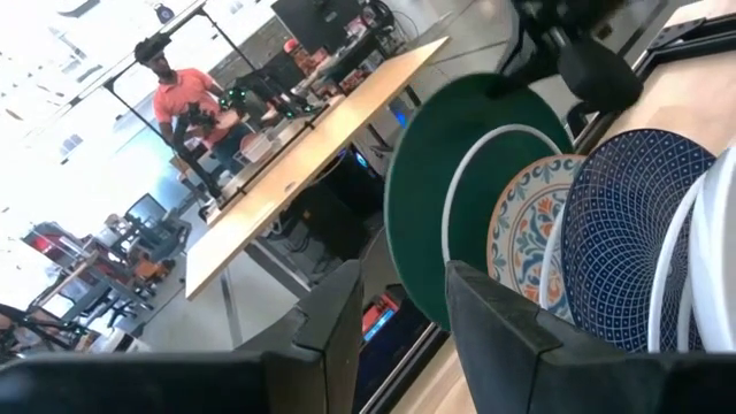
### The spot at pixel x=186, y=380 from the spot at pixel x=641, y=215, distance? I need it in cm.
I get 31.6 cm.

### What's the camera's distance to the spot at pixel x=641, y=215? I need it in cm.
26.8 cm.

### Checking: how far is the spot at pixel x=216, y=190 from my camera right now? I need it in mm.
2557 mm, roughly.

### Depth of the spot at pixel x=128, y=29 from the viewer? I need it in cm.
The camera is 324.8 cm from the spot at pixel x=128, y=29.

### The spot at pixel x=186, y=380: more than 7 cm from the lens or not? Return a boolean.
False

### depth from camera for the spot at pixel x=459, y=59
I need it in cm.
I'd say 370.0 cm.

